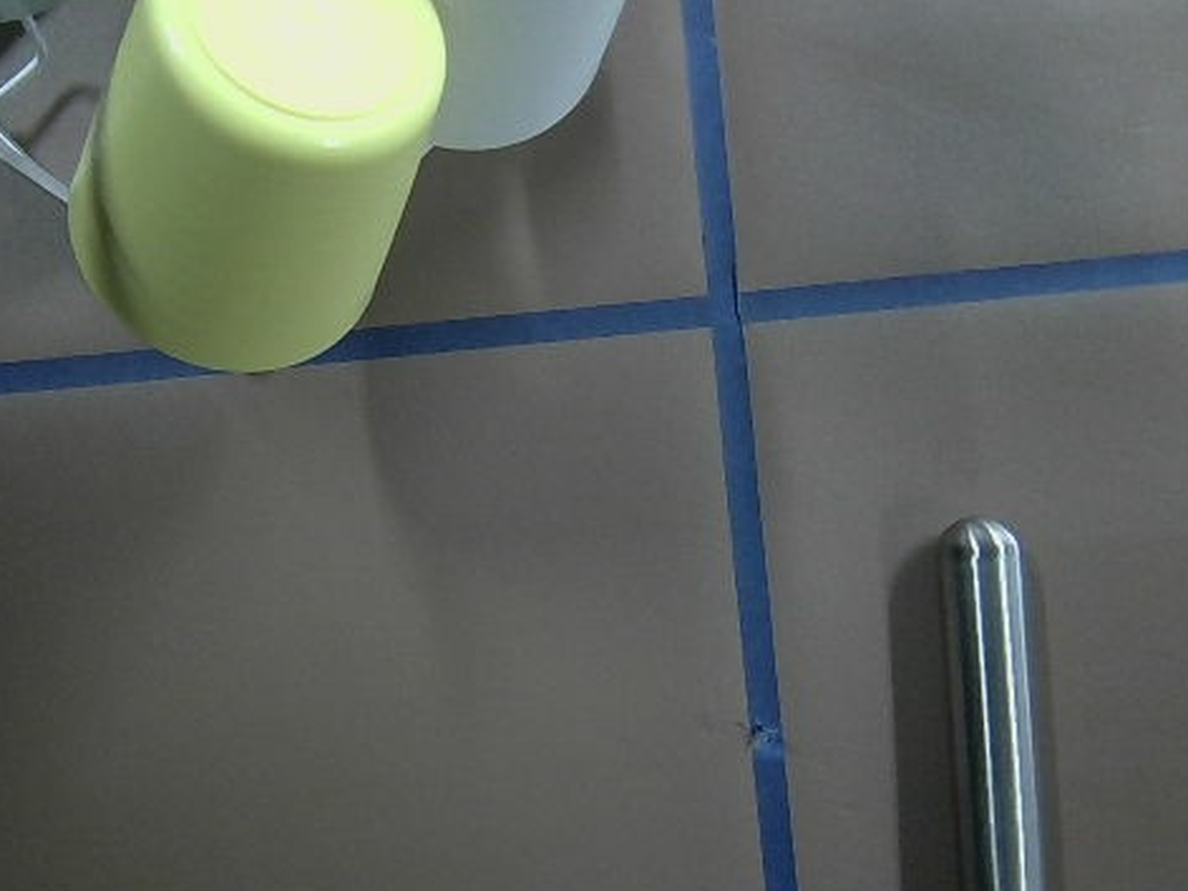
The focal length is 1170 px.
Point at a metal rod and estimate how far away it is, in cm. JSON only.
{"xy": [985, 580], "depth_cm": 34.7}
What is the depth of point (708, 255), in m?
0.364
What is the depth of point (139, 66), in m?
0.212
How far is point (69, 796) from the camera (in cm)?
36.5
